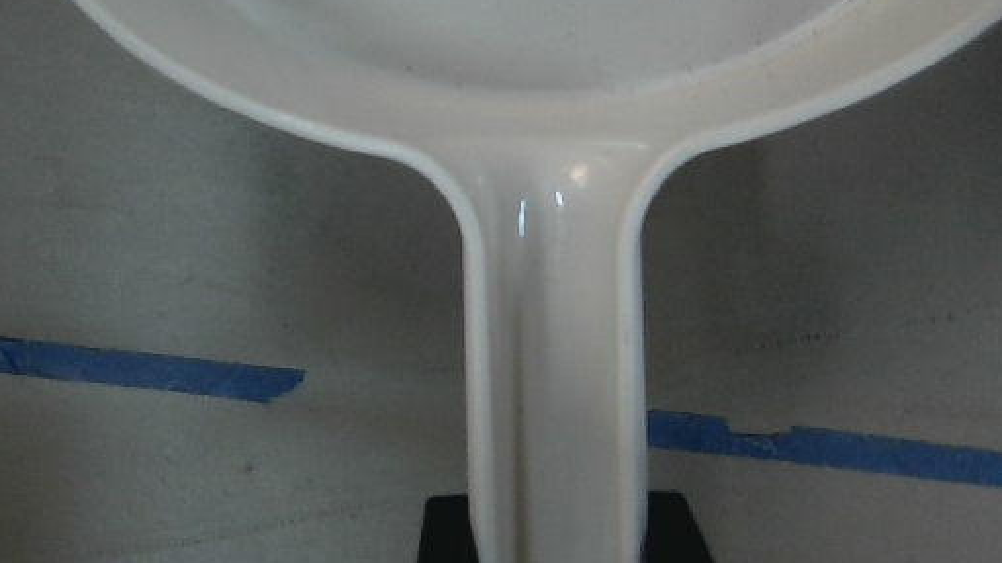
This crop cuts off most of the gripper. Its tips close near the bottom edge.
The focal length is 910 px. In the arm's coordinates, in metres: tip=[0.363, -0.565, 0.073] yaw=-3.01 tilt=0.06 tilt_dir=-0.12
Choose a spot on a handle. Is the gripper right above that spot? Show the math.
Handle: pixel (552, 221)
Where the gripper would land: (552, 550)
Offset right in the picture ≈ 0.002 m
Offset up in the picture ≈ 0.057 m
Picture right, in the arm's axes = (cos(yaw), sin(yaw)) = (cos(-3.01), sin(-3.01)) = (-0.991, -0.131)
Picture up, in the arm's axes = (-sin(yaw), cos(yaw)) = (0.131, -0.991)
Move = offset right · picture right + offset up · picture up = 0.002 · (-0.991, -0.131) + 0.057 · (0.131, -0.991) = (0.005, -0.057) m
Goal = tip + move = (0.363, -0.565) + (0.005, -0.057) = (0.368, -0.622) m
Distance to move = √(0.005² + (-0.057)²) = 0.057 m
Lined up (within 0.02 m)? 0.057 ≥ 0.02, so no
